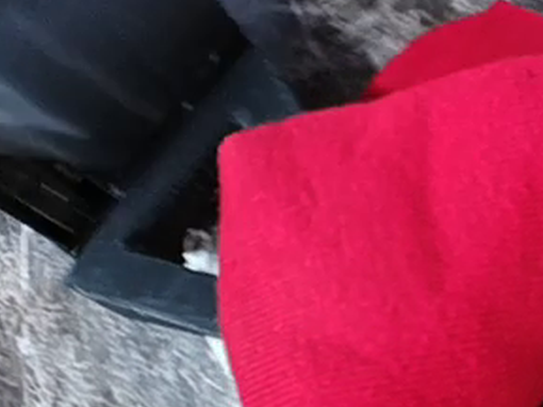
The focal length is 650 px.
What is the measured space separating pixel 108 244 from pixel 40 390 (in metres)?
0.10

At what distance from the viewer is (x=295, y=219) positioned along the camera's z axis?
69 millimetres

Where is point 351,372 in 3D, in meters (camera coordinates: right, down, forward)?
(0.008, 0.017, 0.062)

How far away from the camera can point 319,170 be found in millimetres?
71

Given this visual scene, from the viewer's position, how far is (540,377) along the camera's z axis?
6.6cm

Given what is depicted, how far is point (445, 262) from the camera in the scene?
0.06m

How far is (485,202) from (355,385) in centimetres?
2.3

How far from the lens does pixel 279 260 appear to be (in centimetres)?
6.8

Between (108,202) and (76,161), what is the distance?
1.6cm

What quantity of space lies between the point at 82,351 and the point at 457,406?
159 millimetres

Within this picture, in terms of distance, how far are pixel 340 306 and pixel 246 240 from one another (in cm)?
1.4

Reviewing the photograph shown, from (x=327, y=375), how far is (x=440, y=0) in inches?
3.92

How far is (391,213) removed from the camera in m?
0.07

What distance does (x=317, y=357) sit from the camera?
63 mm

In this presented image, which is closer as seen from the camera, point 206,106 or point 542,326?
point 542,326

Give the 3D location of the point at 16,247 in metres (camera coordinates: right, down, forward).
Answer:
(-0.097, 0.016, 0.233)

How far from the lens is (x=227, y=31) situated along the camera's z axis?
0.464 ft

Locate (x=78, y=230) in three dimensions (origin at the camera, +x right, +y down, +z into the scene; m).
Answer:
(-0.046, 0.006, 0.149)

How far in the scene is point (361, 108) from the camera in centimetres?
7.2
